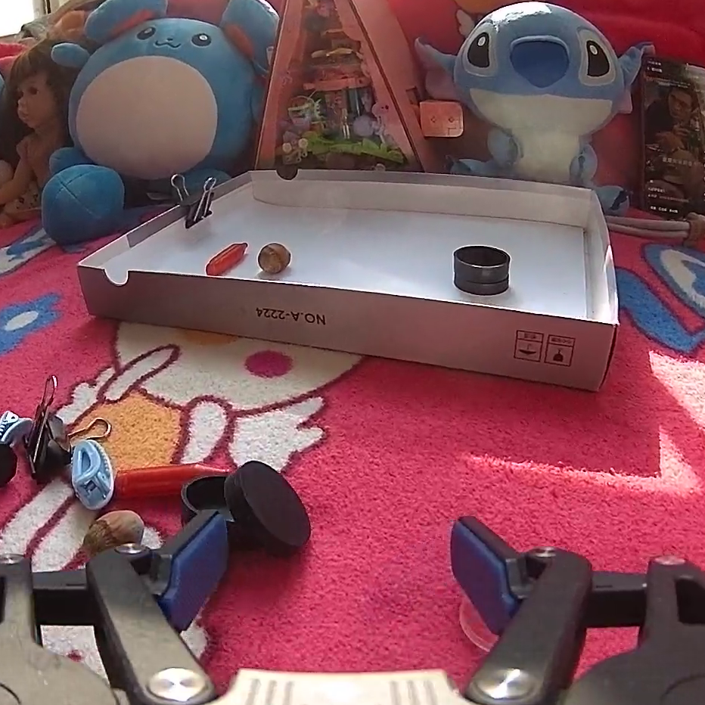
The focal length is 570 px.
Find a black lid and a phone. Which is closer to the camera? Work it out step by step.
Black lid: at (264, 504), depth ~ 16.8 cm
Phone: at (675, 91), depth ~ 41.4 cm
Depths: 16.8 < 41.4
Closer: black lid
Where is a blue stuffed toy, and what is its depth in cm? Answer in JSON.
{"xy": [167, 97], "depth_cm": 46.0}
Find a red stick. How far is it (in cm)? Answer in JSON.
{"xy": [230, 254], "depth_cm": 36.5}
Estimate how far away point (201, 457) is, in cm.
21.9
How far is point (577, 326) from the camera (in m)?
0.22
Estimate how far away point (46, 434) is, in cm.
21.4
